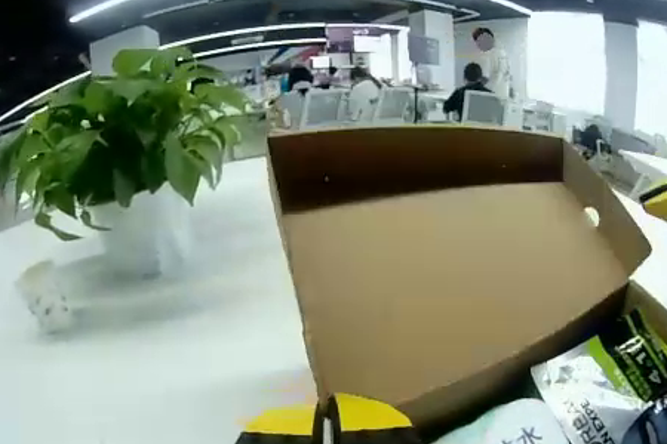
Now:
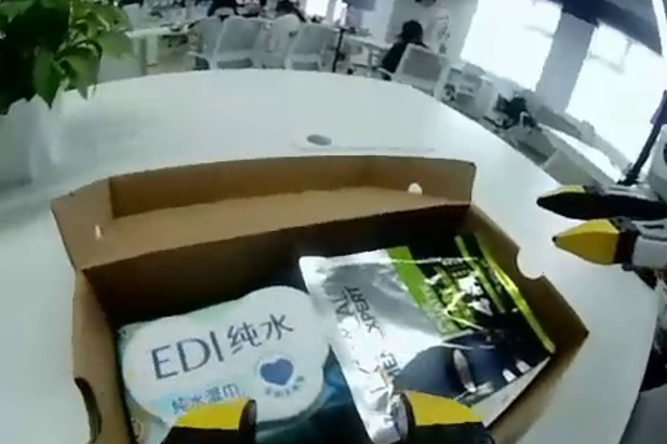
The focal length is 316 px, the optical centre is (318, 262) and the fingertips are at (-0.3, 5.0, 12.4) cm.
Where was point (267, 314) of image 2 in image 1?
[519, 428]
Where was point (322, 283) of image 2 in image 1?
[552, 389]
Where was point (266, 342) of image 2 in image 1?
out of view
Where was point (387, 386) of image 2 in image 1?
out of view
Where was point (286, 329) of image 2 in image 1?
[537, 438]
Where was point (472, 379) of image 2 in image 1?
[657, 442]
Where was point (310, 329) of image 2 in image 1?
[554, 433]
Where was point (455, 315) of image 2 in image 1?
[640, 391]
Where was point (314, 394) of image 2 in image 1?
out of view
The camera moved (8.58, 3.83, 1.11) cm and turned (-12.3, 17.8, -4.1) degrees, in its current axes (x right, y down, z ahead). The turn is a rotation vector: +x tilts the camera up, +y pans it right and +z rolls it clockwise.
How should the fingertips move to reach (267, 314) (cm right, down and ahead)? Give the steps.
In image 1: (519, 428)
Lens distortion: too large to triangulate
Estimated depth ≈ 16.4 cm
Right of the camera = (x − centre x) × depth ÷ focal length = (267 − 318) × 16.4 ÷ 316 = -2.6 cm
Down from the camera = (y − centre y) × depth ÷ focal length = (314 − 262) × 16.4 ÷ 316 = 2.7 cm
From the fingertips = (right, down, depth) − fingertips = (-2.6, 2.7, 16.4) − (-0.3, 5.0, 12.4) = (-2.3, -2.3, 4.0) cm
Would closing now pinch that exact spot? no
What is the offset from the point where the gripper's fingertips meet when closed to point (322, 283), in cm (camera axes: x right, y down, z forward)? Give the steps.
In image 1: (552, 389)
Lens distortion: too large to triangulate
Estimated depth ≈ 18.3 cm
Right of the camera = (x − centre x) × depth ÷ focal length = (322 − 318) × 18.3 ÷ 316 = 0.2 cm
Down from the camera = (y − centre y) × depth ÷ focal length = (283 − 262) × 18.3 ÷ 316 = 1.2 cm
From the fingertips = (right, down, depth) − fingertips = (0.2, 1.2, 18.3) − (-0.3, 5.0, 12.4) = (0.5, -3.8, 5.9) cm
Would closing now pinch that exact spot? no
